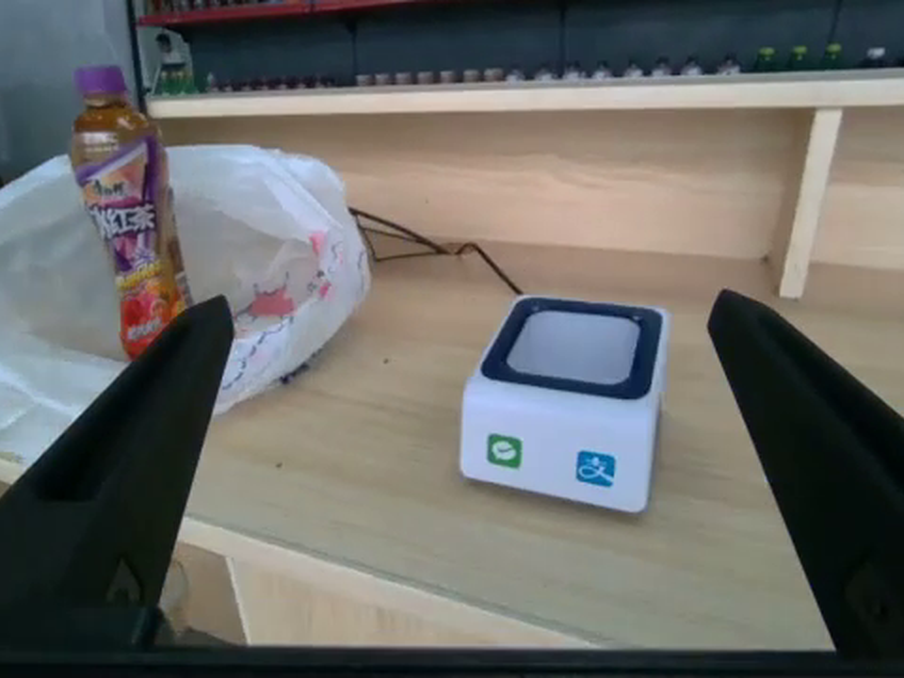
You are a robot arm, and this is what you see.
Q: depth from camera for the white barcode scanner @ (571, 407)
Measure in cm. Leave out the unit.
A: 28.7
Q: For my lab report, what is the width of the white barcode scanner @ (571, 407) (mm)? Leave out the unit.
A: 92
